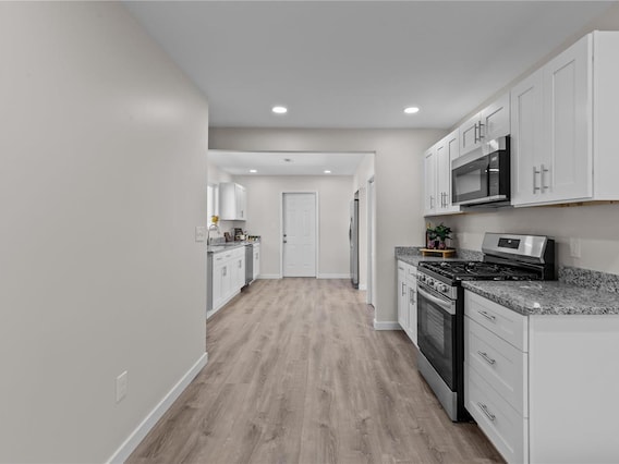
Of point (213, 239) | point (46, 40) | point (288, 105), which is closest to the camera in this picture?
point (46, 40)

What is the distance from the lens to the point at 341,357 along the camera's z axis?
10.9ft

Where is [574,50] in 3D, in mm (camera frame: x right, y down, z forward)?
(1325, -905, 1665)

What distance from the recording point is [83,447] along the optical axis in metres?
1.59

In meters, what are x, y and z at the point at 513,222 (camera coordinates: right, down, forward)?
(1.69, -0.08, 2.77)

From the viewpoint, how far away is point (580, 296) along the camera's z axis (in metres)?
1.71

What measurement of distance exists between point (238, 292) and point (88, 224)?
476cm

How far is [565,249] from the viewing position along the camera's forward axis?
216 centimetres

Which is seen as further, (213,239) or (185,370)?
(213,239)

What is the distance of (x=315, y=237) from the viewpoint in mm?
8117

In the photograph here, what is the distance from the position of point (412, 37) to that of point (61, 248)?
224 centimetres

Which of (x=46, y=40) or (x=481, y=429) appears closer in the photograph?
(x=46, y=40)

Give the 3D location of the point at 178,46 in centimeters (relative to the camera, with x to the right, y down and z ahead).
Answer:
(-87, -123, 231)

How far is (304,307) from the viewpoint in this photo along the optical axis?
5.28 metres

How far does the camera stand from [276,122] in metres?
3.87

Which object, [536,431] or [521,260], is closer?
[536,431]

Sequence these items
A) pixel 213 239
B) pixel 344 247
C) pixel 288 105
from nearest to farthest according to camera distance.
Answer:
1. pixel 288 105
2. pixel 213 239
3. pixel 344 247

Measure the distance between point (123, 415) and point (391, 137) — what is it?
3.69 metres

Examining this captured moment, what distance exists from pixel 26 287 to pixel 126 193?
75 cm

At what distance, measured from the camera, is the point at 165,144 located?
2.35 metres

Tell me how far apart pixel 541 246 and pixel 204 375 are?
2.79 metres

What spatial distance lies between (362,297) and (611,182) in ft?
15.3

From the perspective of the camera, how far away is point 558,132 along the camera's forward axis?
5.86 ft
